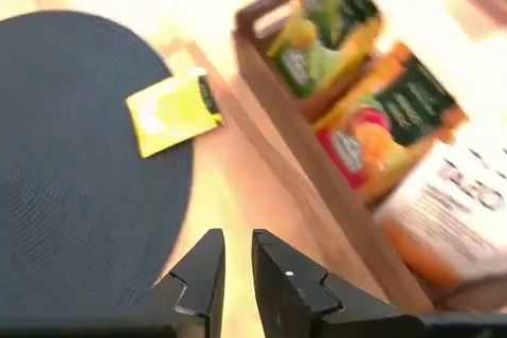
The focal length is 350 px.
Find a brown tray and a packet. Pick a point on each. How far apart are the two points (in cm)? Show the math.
Brown tray: pixel (287, 109), depth ≈ 25.0 cm
Packet: pixel (174, 107), depth ≈ 30.2 cm
Difference across the image ≈ 8.9 cm
Depth difference = 30.2 − 25.0 = 5.2 cm
Distance = √(difference across the image² + depth difference²) = √(8.9² + 5.2²) = 10.3 cm
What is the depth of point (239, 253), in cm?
26.5
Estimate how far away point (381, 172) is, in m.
0.23
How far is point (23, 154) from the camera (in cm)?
33.1
